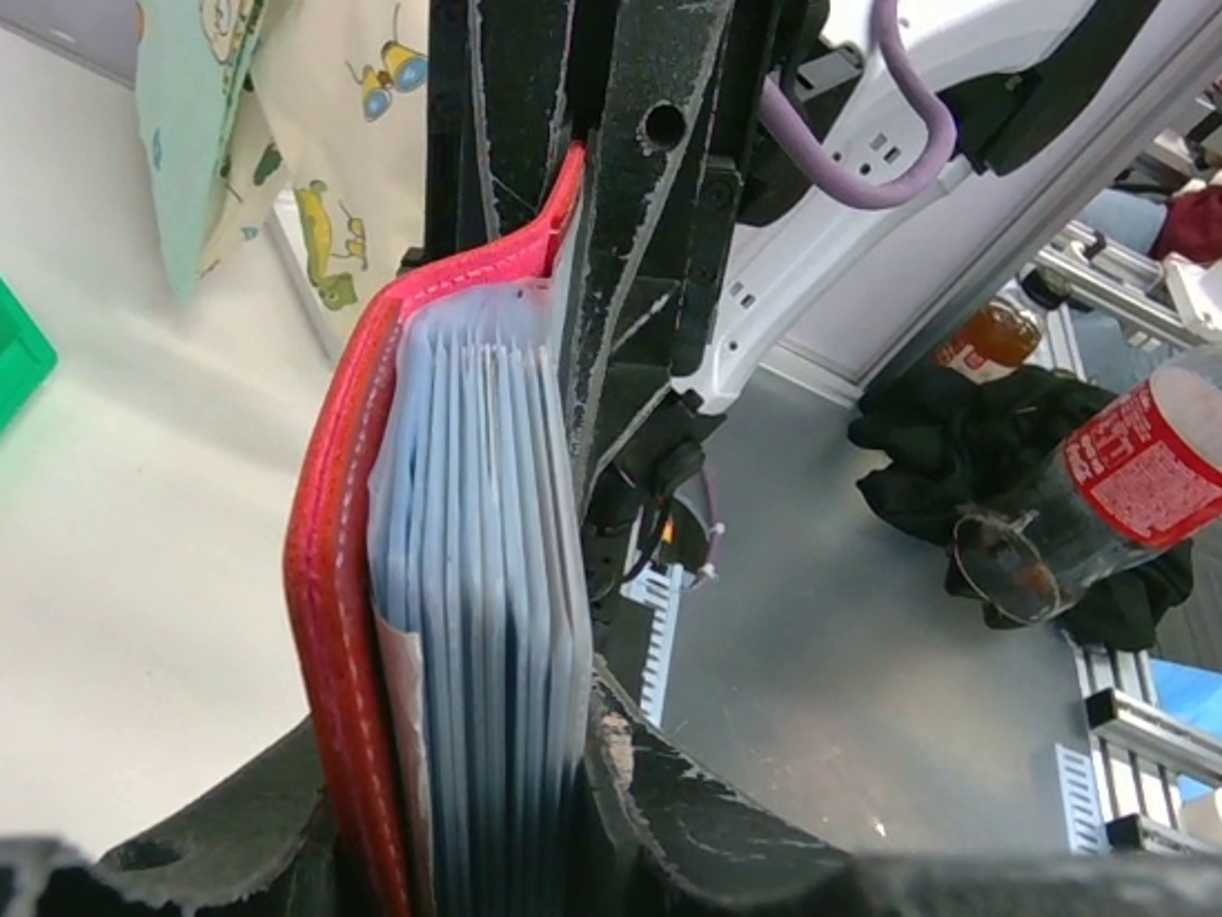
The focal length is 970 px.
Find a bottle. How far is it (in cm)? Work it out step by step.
Pixel: (1205, 435)
Edge pixels: (1142, 384), (1221, 513)
Size in the image = sqrt((1221 - 1142)^2 + (513 - 384)^2) = 151 px
Real size: about 10.0 cm
Depth = focal length * real size / size in the image = 970 * 10.0 / 151 = 64.2 cm
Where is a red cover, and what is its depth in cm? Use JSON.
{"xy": [326, 539], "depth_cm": 7.7}
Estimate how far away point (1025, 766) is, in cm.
73.1
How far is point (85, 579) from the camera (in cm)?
54.5
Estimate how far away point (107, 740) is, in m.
0.502
